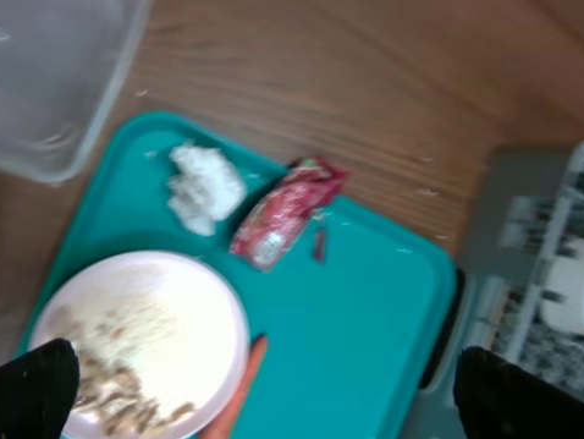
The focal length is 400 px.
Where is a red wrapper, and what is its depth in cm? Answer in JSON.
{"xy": [270, 230], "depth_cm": 38.4}
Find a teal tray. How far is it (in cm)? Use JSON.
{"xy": [348, 312], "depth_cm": 44.3}
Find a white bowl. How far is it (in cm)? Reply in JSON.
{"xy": [88, 275], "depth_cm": 33.6}
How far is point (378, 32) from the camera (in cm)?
42.8
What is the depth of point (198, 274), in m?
0.367
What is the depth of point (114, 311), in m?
0.351
